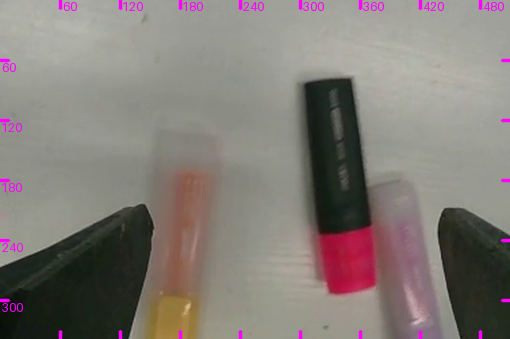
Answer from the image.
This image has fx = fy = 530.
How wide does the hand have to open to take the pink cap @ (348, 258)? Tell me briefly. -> Around 28 mm across.
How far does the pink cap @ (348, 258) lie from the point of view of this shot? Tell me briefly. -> Roughly 257 mm.
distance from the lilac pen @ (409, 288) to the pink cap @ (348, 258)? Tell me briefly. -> approx 39 mm
